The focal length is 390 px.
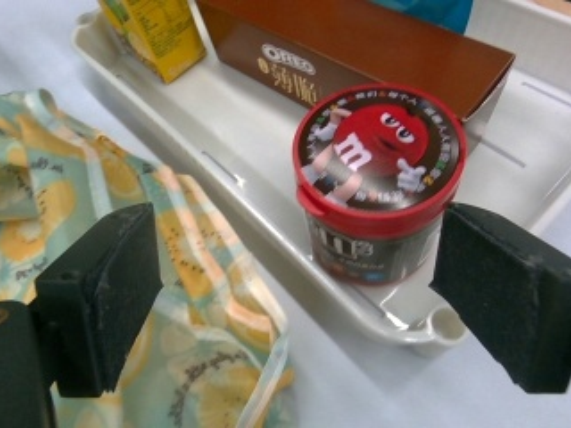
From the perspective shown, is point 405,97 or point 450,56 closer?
point 405,97

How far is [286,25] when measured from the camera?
219mm

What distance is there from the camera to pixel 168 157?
257mm

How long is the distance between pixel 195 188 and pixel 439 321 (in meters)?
0.14

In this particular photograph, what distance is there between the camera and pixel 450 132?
0.473 feet

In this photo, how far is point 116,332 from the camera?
7.2 cm

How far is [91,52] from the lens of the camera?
291mm

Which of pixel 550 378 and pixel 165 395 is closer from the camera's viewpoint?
pixel 550 378

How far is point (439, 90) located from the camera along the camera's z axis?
181 millimetres

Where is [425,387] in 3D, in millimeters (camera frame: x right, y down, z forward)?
(62, 77, 173)

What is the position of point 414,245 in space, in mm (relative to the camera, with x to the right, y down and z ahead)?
(52, 13, 157)

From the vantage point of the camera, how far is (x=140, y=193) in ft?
0.64

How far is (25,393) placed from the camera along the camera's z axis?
48 mm

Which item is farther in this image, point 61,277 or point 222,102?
point 222,102

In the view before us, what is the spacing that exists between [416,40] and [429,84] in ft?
0.10

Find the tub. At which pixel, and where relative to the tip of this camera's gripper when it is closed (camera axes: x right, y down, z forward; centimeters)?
(380, 179), offset (2.8, -1.9, 2.6)

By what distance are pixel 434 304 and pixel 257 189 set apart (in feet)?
0.38

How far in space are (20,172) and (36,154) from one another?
0.333 feet
